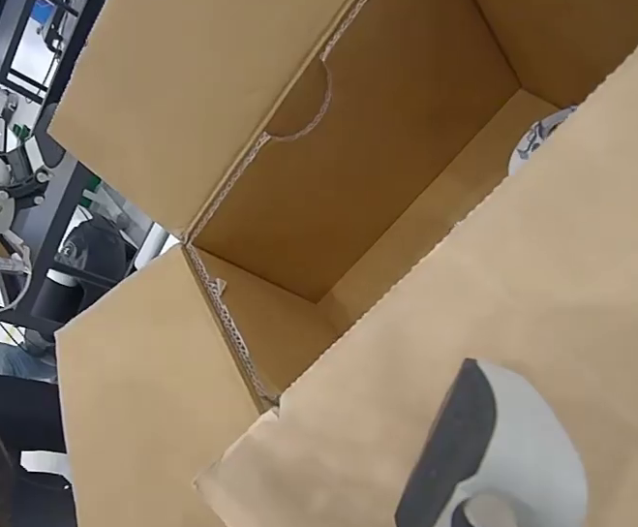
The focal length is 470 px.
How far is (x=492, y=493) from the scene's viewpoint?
80 millimetres

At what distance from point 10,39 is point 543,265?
5.037ft

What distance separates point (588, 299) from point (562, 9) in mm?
196

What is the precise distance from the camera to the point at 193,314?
275 millimetres

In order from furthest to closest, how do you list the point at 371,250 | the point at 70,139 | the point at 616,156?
the point at 371,250 → the point at 70,139 → the point at 616,156

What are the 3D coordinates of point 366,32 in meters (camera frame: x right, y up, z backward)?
(0.027, 0.134, -0.305)

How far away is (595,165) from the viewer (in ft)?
0.411

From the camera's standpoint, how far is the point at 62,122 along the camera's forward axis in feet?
1.003

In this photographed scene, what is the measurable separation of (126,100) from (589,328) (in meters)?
0.290

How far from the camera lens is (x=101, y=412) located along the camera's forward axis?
0.825 feet

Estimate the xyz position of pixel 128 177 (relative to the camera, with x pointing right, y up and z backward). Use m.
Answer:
(-0.131, 0.057, -0.315)

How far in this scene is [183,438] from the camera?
22.4 centimetres

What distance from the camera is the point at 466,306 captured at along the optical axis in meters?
0.128

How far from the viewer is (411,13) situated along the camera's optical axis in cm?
31.2

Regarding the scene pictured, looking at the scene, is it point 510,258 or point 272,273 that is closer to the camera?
point 510,258

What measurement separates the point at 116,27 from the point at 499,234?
10.80 inches

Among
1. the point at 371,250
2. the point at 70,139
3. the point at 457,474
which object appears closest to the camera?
the point at 457,474

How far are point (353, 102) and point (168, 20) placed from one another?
126mm

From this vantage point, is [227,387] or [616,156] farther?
[227,387]

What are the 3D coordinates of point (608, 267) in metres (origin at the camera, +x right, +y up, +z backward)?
(0.067, -0.002, -0.119)

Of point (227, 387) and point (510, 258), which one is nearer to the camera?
point (510, 258)

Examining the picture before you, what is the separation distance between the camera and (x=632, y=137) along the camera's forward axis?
0.123 metres

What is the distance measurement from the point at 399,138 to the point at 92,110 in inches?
8.47
